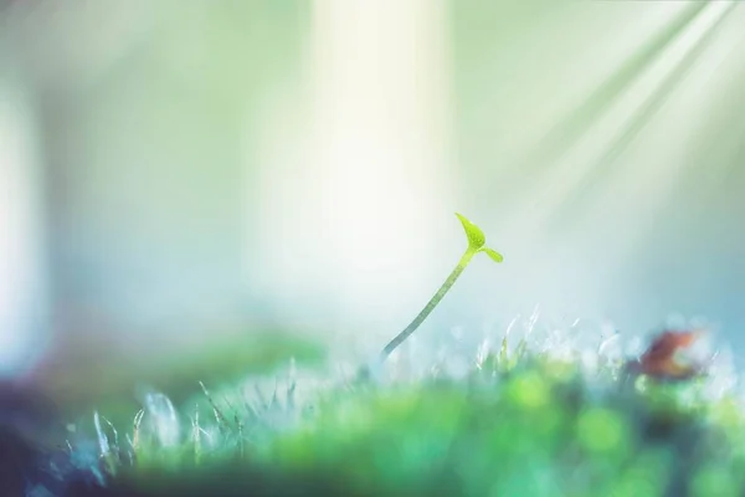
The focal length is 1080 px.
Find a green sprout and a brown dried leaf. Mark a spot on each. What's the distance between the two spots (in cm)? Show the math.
Green sprout: at (451, 280), depth ≈ 22.4 cm
Brown dried leaf: at (667, 357), depth ≈ 21.0 cm
Difference across the image ≈ 4.3 cm
Depth difference = 22.4 - 21.0 = 1.4 cm
Distance = √(difference across the image² + depth difference²) = √(4.3² + 1.4²) = 4.5 cm
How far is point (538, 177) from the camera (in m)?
0.233
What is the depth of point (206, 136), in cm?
22.8
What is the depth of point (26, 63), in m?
0.222
